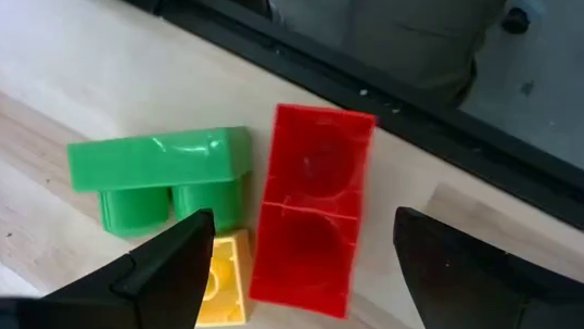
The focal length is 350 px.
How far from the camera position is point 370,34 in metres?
0.150

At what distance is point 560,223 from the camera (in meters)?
0.132

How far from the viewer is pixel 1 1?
0.162 metres

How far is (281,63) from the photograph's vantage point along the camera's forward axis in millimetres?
144

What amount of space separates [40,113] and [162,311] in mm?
139

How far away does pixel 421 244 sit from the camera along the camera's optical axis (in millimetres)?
90

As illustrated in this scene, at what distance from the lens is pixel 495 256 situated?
7.4 cm

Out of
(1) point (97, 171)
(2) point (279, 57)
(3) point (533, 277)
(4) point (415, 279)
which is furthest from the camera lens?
(2) point (279, 57)

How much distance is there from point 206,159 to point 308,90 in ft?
0.175

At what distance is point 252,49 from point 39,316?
12.7 cm

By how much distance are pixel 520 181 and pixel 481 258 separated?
77 mm

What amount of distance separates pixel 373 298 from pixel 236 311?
54 millimetres

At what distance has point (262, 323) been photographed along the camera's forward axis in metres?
0.143

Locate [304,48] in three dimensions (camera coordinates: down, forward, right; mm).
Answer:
(-47, 142, 5)

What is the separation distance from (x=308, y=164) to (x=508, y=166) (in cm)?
8.1

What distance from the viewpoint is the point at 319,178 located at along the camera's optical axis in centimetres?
10.3

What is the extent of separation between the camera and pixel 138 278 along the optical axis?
6.3cm

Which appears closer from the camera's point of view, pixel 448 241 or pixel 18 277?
pixel 448 241

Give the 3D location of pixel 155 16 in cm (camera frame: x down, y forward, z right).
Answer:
(-6.6, 15.2, -6.1)

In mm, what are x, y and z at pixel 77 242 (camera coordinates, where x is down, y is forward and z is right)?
(36, 154, -97)

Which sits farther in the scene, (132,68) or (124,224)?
(132,68)

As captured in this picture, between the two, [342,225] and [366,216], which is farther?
[366,216]

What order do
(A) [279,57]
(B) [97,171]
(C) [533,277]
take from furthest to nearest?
1. (A) [279,57]
2. (B) [97,171]
3. (C) [533,277]
